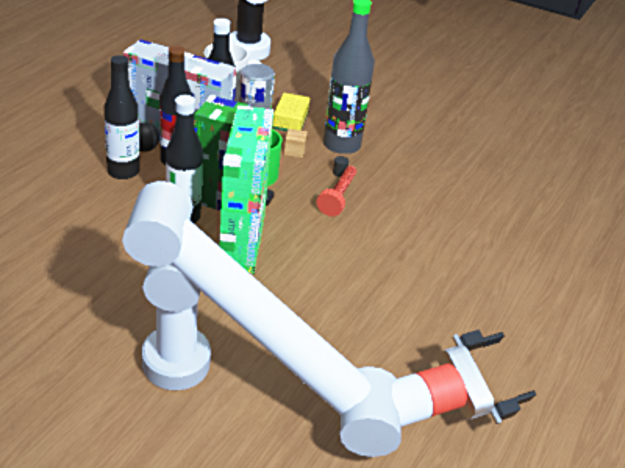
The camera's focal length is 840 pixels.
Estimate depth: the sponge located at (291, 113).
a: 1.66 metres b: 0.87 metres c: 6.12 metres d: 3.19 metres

a

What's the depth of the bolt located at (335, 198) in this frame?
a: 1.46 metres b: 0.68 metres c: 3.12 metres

a

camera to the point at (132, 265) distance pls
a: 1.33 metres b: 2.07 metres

a

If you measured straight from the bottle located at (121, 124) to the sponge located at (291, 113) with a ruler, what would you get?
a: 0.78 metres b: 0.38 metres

b

